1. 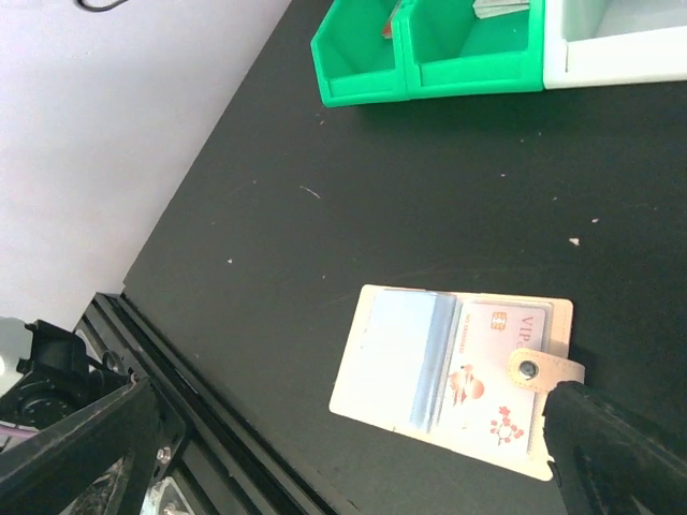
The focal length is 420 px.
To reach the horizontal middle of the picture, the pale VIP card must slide left.
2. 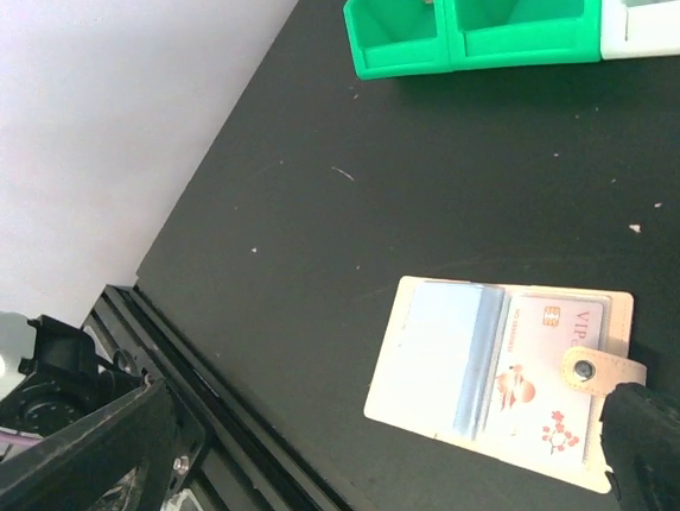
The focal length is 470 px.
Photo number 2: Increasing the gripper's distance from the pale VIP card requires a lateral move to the left.
